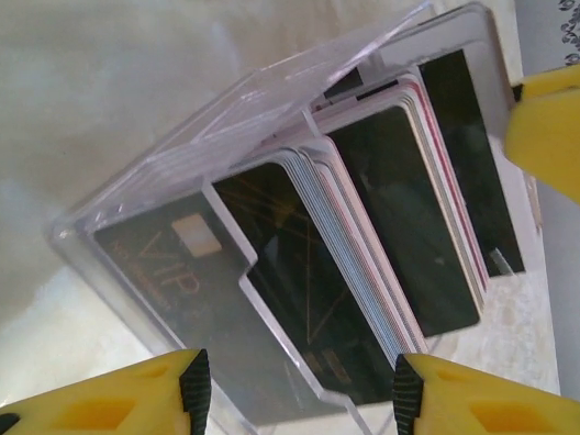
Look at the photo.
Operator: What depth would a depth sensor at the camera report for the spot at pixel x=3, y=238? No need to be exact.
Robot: 103 millimeters
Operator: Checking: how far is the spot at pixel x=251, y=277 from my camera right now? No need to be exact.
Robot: 107 millimeters
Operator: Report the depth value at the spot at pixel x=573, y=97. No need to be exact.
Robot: 97 millimeters
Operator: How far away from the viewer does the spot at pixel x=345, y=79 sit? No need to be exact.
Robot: 128 millimeters
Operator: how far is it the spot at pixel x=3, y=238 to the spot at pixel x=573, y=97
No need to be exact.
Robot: 137 millimeters
